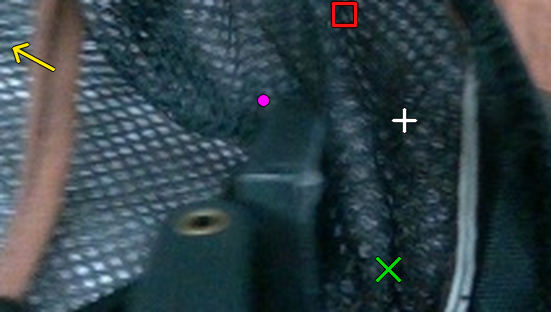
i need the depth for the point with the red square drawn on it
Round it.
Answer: The depth is 9 cm.
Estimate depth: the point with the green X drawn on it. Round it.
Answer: Approximately 10 cm.
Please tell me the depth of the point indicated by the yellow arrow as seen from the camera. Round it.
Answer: The depth is 12 cm.
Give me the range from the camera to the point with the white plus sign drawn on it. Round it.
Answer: Around 9 cm.
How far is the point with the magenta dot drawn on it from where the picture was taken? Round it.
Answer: Roughly 11 cm from the viewpoint.
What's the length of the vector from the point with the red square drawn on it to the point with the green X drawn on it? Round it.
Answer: I get 4 cm.
